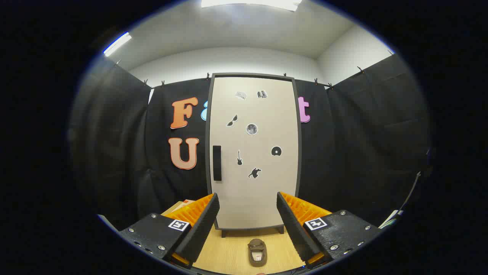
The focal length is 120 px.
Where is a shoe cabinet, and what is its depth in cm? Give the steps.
Pixel: (253, 152)
Opposite edges: (209, 152), (299, 152)
Size in pixels = 299 - 209 = 90 px
Actual size ~ 32.7 cm
Depth = focal length * actual size / size in pixels = 120 * 32.7 / 90 = 43.6 cm
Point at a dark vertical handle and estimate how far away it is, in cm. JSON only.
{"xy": [217, 163], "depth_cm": 40.9}
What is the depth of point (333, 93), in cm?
94.8
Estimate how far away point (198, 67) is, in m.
1.10
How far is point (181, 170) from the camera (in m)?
0.95
